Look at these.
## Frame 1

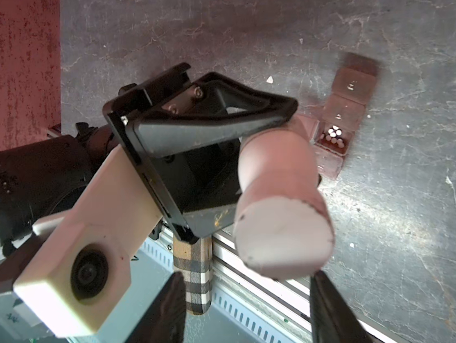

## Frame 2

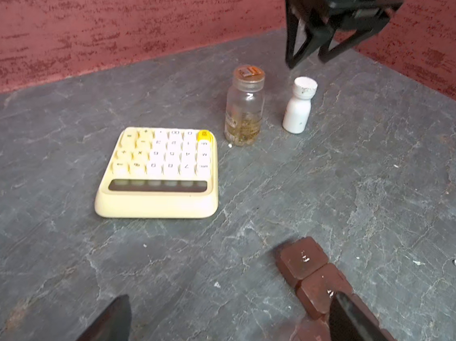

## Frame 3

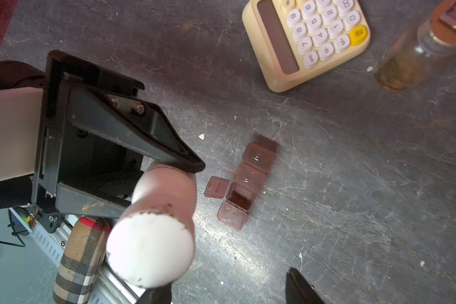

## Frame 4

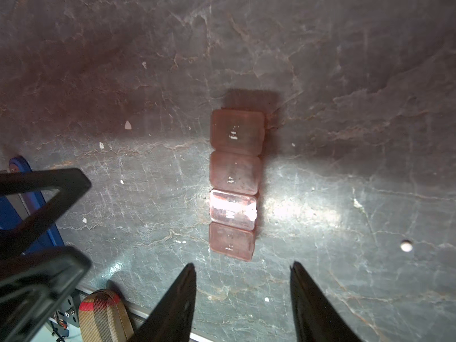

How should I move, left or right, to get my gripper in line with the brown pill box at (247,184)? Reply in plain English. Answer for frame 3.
Horizontally, the brown pill box at (247,184) is offset from the gripper to the right.
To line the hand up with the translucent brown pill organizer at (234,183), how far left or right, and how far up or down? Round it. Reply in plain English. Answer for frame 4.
In the wrist camera view, aligning the jaws with the translucent brown pill organizer at (234,183) takes a move of 0cm to the left and 1cm up.
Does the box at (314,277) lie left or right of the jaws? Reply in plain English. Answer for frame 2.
The side of the gripper that the box at (314,277) is on is the right.
